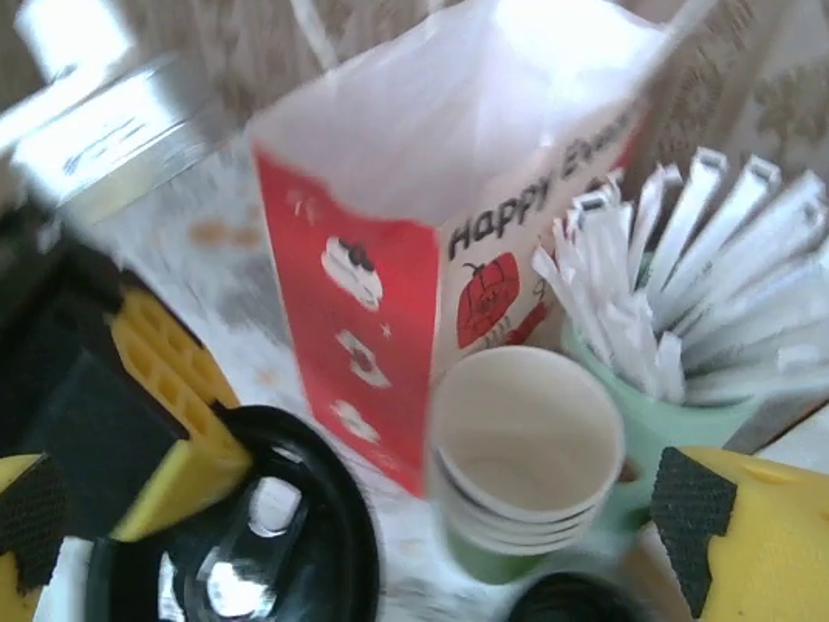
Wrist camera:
would 90 mm of forward travel leave the gripper short of the red-and-white paper bag near (443, 235)
a: No
b: Yes
-> b: Yes
Left or right: where is the red-and-white paper bag near (443, 235) relative to the jaws?
a: right
b: left
-> a: right
